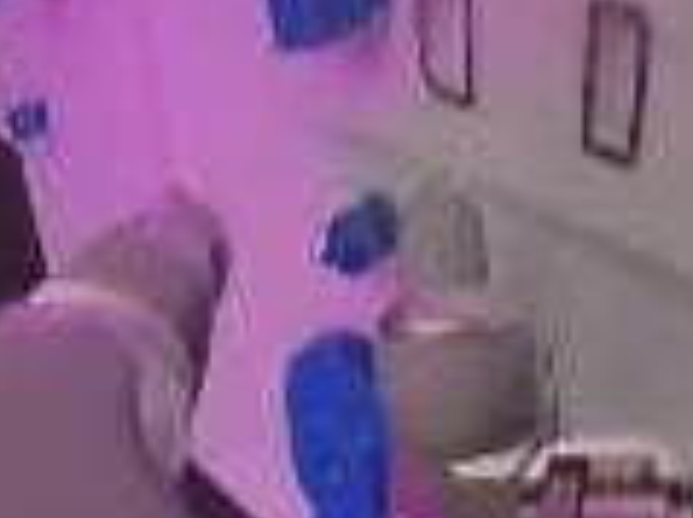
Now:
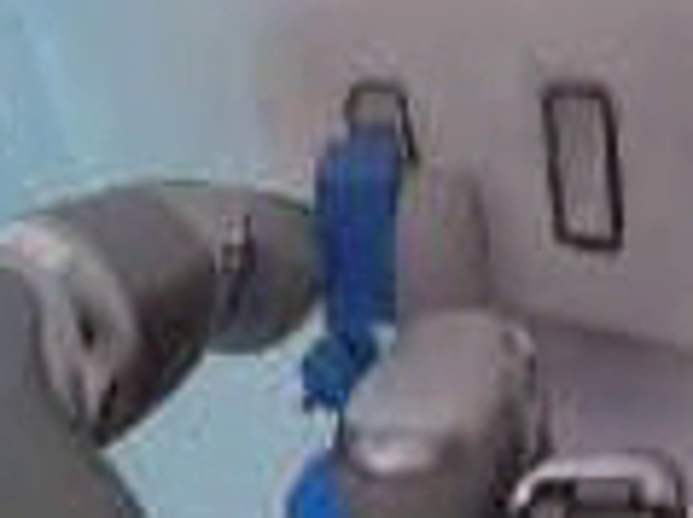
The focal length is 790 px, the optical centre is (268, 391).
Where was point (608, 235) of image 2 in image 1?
[627, 151]
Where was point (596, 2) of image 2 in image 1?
out of view
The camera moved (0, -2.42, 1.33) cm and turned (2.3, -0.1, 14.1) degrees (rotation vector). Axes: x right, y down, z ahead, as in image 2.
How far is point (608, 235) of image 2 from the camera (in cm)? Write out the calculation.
In image 1: (627, 151)
Lens distortion: too large to triangulate
Estimated depth ≈ 12.0 cm
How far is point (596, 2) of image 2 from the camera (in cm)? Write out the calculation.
In image 1: out of view, so can't triangulate
Estimated depth ≈ 10.1 cm
